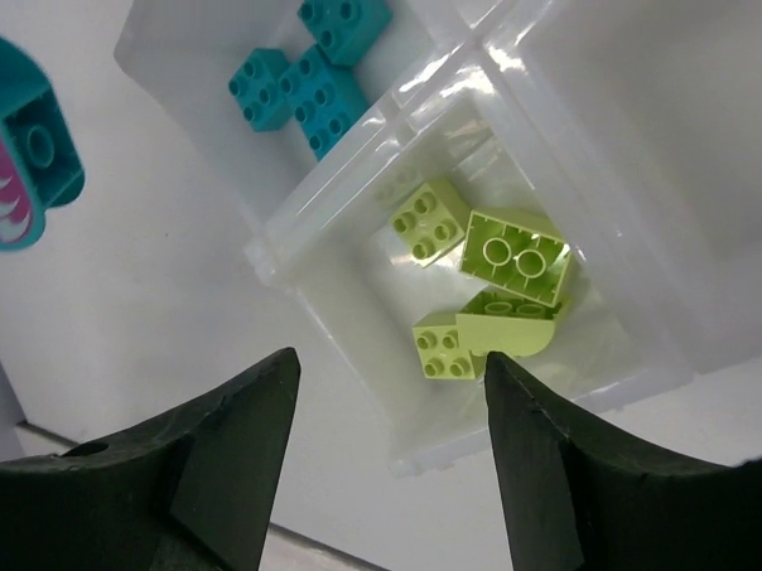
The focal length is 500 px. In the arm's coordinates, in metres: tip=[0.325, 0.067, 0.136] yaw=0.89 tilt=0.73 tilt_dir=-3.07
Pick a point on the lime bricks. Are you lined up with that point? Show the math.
Lime bricks: pixel (492, 295)
Spot straight below the gripper: (504, 277)
Gap right in the image ≈ -0.011 m
Gap up in the image ≈ -0.017 m
Image right, in the arm's axes = (cos(yaw), sin(yaw)) = (cos(0.89), sin(0.89)) = (0.629, 0.777)
Image up, in the arm's axes = (-sin(yaw), cos(yaw)) = (-0.777, 0.629)
Move = gap right * image right + gap up * image up = -0.011 * (0.629, 0.777) + (-0.017) * (-0.777, 0.629) = (0.006, -0.019) m
Target = tip + move = (0.325, 0.067) + (0.006, -0.019) = (0.331, 0.048) m
Length of the move = sqrt(0.006^2 + (-0.019)^2) = 0.01992 m
Lined up (within 0.02 m)? 0.01992 < 0.02, so yes
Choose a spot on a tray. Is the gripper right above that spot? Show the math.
Tray: pixel (361, 270)
Spot straight below the gripper: (504, 277)
Gap right in the image ≈ -0.095 m
Gap up in the image ≈ -0.018 m
Image right, in the arm's axes = (cos(yaw), sin(yaw)) = (cos(0.89), sin(0.89)) = (0.629, 0.777)
Image up, in the arm's axes = (-sin(yaw), cos(yaw)) = (-0.777, 0.629)
Move = gap right * image right + gap up * image up = -0.095 * (0.629, 0.777) + (-0.018) * (-0.777, 0.629) = (-0.046, -0.085) m
Target = tip + move = (0.325, 0.067) + (-0.046, -0.085) = (0.279, -0.018) m
Length of the move = sqrt((-0.046)^2 + (-0.085)^2) = 0.097 m
Lined up (within 0.02 m)? 0.097 >= 0.02, so no
